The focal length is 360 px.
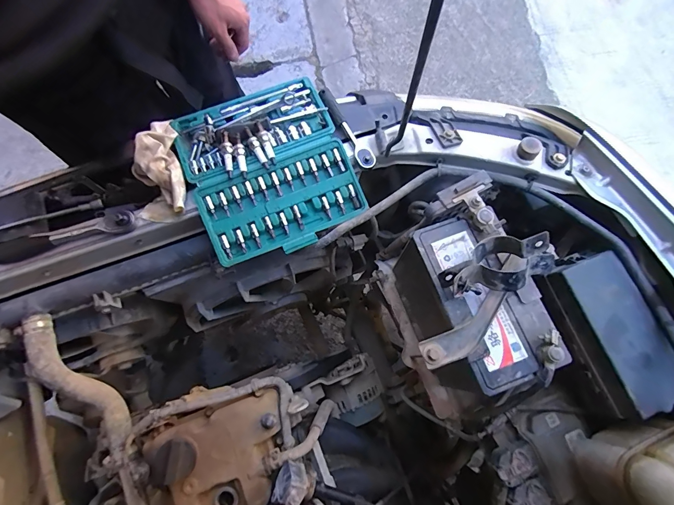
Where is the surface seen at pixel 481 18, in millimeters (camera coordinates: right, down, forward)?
(772, -1253, 1901)

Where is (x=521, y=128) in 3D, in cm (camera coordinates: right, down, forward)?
(30.6, -20.6, 58.9)

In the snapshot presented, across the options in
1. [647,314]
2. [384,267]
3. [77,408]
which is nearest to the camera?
[647,314]

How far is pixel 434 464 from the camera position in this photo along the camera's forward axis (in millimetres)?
844

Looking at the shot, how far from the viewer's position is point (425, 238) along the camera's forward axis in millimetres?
494

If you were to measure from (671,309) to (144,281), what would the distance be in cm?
75.8

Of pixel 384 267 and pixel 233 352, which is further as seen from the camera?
pixel 233 352

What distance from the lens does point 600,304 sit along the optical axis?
50.0 centimetres

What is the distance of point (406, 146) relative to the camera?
563 mm

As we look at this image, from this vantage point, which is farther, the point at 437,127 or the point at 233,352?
the point at 233,352

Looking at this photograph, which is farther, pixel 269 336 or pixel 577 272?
pixel 269 336

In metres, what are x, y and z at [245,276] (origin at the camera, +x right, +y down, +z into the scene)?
(-0.149, 0.039, 0.582)

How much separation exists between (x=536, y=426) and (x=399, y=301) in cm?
29.5

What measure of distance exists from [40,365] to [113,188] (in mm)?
272

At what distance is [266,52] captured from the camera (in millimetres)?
1775

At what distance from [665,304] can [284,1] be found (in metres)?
2.08

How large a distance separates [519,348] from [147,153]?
1.873 feet

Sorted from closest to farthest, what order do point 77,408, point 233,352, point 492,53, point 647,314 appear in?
point 647,314
point 77,408
point 233,352
point 492,53

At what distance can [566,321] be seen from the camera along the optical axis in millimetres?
512

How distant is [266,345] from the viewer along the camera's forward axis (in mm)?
1401

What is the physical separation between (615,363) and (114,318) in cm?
77.2

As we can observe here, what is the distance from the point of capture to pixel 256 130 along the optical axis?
0.53 metres

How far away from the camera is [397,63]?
1.78m
